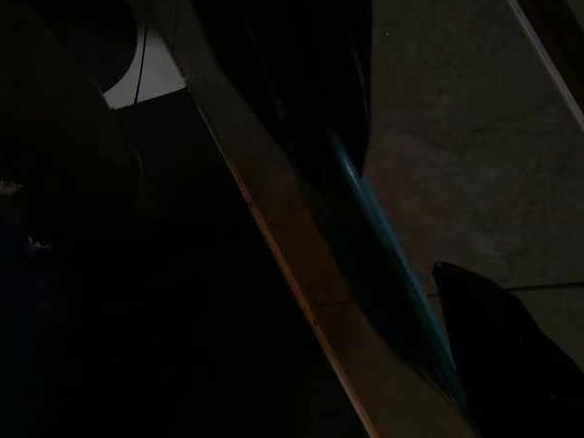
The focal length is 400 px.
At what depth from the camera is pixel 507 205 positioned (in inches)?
10.58

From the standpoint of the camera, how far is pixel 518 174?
25.2 cm

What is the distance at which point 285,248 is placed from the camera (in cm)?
76.7

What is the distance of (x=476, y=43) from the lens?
24.0 cm

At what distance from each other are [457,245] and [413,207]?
50mm

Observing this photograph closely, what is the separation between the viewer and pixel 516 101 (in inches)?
9.20

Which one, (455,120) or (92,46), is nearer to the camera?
(455,120)

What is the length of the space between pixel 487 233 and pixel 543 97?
10.6cm

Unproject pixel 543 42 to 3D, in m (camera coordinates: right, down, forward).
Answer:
(0.135, -0.095, 0.211)

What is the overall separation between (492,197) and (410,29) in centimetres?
13.1

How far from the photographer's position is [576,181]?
0.22 metres

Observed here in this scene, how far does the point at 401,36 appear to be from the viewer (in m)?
0.28

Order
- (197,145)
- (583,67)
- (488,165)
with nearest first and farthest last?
1. (583,67)
2. (488,165)
3. (197,145)

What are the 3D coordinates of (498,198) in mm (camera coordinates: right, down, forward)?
(143, -14, 273)

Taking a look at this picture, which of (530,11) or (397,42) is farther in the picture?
(397,42)

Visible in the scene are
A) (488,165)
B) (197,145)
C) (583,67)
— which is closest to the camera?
(583,67)

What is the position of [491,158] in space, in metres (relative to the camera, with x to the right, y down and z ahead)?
(0.134, -0.040, 0.264)

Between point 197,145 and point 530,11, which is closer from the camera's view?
point 530,11

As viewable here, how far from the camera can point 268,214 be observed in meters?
0.77

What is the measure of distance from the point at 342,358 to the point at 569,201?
0.54 metres

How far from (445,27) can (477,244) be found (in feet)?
0.52

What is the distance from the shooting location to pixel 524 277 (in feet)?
0.92

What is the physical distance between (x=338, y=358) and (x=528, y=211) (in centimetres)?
51.9
